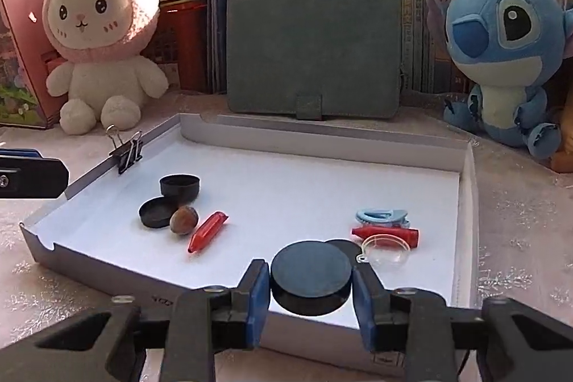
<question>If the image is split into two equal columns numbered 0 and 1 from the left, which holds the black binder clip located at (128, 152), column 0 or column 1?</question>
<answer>column 0</answer>
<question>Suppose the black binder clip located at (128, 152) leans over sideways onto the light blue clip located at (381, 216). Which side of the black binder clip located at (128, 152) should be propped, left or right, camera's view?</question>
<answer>right</answer>
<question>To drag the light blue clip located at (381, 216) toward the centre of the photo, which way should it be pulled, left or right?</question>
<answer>left</answer>
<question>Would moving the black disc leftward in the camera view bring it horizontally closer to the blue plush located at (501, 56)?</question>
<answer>no</answer>
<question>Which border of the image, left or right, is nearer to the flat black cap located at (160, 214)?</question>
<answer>left</answer>
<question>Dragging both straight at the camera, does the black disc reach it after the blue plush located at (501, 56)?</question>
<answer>no</answer>
